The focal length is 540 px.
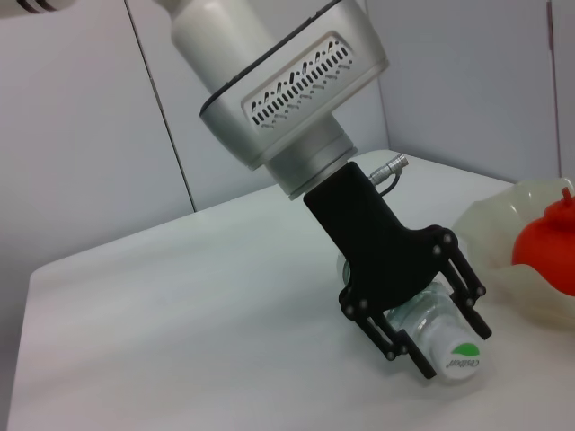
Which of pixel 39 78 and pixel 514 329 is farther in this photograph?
pixel 39 78

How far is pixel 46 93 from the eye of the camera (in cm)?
76.6

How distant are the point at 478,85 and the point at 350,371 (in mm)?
432

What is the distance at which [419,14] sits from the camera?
751 mm

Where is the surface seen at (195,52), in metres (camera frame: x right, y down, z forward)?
(-0.059, -0.099, 0.329)

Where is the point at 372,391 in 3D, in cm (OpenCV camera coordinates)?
(5.7, 12.6, 39.6)

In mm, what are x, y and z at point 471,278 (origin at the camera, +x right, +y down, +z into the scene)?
(120, 42, 370)

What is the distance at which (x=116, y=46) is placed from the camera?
78.2 centimetres

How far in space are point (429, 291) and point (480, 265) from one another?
61 millimetres

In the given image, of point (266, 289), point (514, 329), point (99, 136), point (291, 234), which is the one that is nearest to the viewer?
point (514, 329)

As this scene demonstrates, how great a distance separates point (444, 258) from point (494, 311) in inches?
5.07

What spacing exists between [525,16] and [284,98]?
39.1cm

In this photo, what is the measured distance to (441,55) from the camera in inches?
28.99

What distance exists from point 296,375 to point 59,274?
45.9 cm

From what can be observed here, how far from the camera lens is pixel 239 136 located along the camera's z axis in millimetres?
311

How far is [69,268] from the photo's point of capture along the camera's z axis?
2.523ft

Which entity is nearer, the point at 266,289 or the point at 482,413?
the point at 482,413

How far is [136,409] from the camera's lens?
44.1cm

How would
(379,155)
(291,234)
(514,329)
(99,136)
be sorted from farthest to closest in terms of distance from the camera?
(379,155) → (99,136) → (291,234) → (514,329)

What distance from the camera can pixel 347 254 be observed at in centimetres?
35.5

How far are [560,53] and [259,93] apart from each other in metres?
0.387

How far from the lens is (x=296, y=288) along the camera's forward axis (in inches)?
22.19

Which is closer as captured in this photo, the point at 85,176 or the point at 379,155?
the point at 85,176
